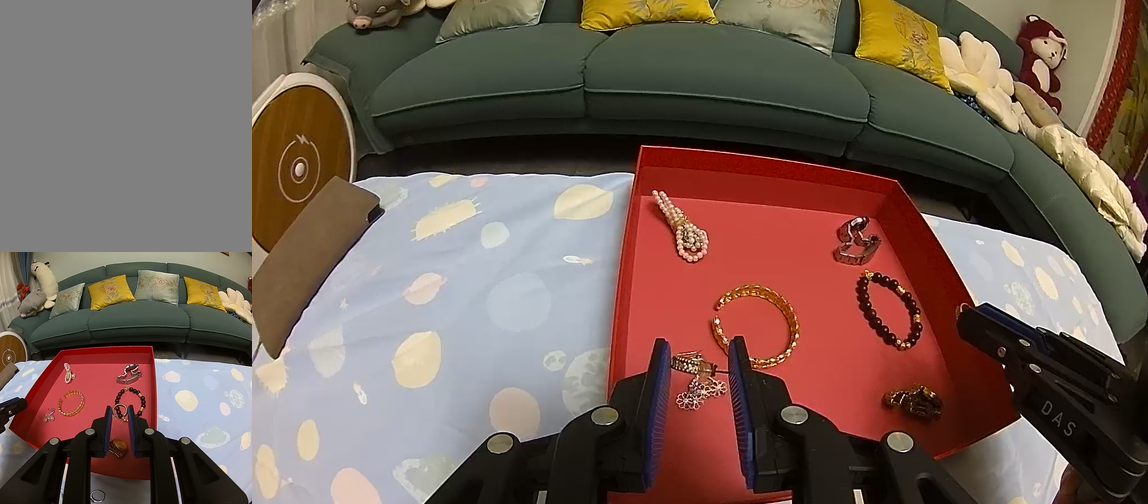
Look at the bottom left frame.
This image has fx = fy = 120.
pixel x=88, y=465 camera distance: 5cm
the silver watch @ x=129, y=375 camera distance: 26cm
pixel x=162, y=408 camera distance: 19cm
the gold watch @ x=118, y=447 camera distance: 14cm
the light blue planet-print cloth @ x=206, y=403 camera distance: 19cm
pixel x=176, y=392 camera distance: 21cm
